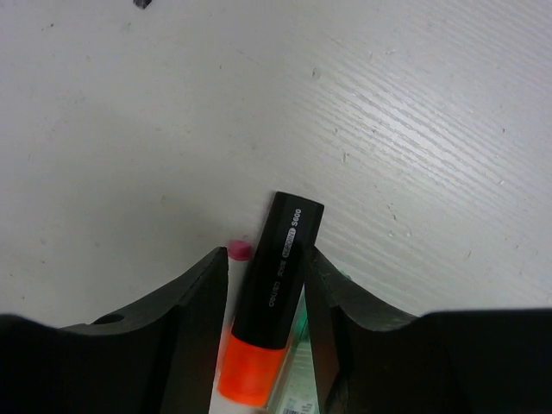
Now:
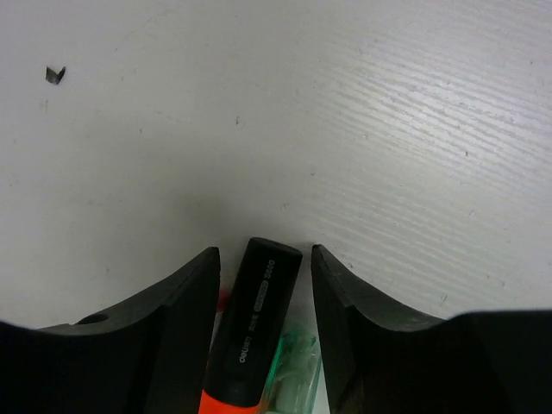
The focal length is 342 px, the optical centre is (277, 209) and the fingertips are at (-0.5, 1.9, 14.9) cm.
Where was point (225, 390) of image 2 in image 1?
[254, 334]
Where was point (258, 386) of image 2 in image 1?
[284, 331]
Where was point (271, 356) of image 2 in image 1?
[295, 303]
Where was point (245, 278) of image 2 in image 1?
[272, 228]
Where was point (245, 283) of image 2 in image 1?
[272, 233]
